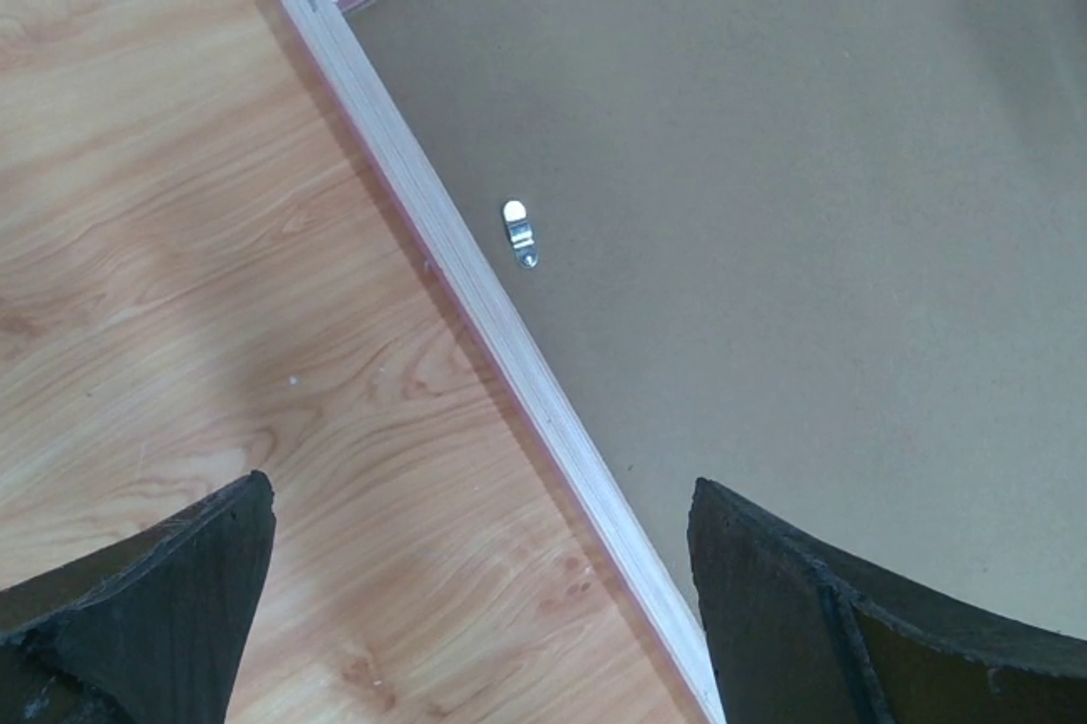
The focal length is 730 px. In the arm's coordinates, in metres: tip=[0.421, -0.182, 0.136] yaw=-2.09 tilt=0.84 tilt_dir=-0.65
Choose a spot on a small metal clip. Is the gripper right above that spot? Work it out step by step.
Small metal clip: at (515, 210)
Where the gripper would land: (432, 435)
Gap right in the picture: about 0.029 m
Gap up in the picture: about 0.082 m
Picture right, in the arm's axes = (cos(yaw), sin(yaw)) = (cos(-2.09), sin(-2.09)) = (-0.496, -0.868)
Picture up, in the arm's axes = (-sin(yaw), cos(yaw)) = (0.868, -0.496)
Move = gap right * picture right + gap up * picture up = 0.029 * (-0.496, -0.868) + 0.082 * (0.868, -0.496) = (0.057, -0.066) m
Target = tip + move = (0.421, -0.182) + (0.057, -0.066) = (0.478, -0.248) m
Distance to move = sqrt(0.057^2 + (-0.066)^2) = 0.087 m
Lined up (within 0.02 m)? 0.087 >= 0.02, so no
